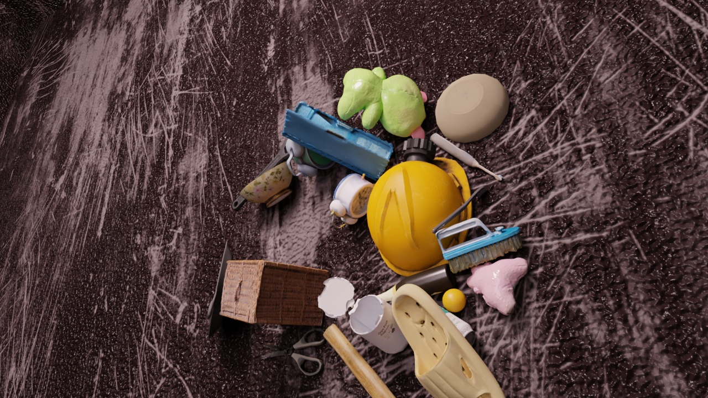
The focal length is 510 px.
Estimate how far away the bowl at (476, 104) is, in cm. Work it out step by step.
Opposite edges: (435, 108), (508, 108)
Real size ≈ 14.8 cm
Size in the image = 508 − 435 = 73 px
Distance = focal length × real size ÷ size in the image = 510 × 14.8 ÷ 73 = 103.4 cm
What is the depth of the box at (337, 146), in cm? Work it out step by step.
Opposite edges: (285, 115), (388, 164)
Real size ≈ 23.6 cm
Size in the image = √((388 − 285)² + (164 − 115)²) = 114 px
Distance = focal length × real size ÷ size in the image = 510 × 23.6 ÷ 114 = 105.6 cm
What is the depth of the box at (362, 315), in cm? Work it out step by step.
Opposite edges: (323, 289), (407, 342)
Real size ≈ 17.8 cm
Size in the image = √((407 − 323)² + (342 − 289)²) = 99 px
Distance = focal length × real size ÷ size in the image = 510 × 17.8 ÷ 99 = 91.7 cm
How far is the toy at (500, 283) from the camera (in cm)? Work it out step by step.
Opposite edges: (470, 269), (527, 269)
Real size ≈ 9.5 cm
Size in the image = 527 − 470 = 57 px
Distance = focal length × real size ÷ size in the image = 510 × 9.5 ÷ 57 = 85.0 cm
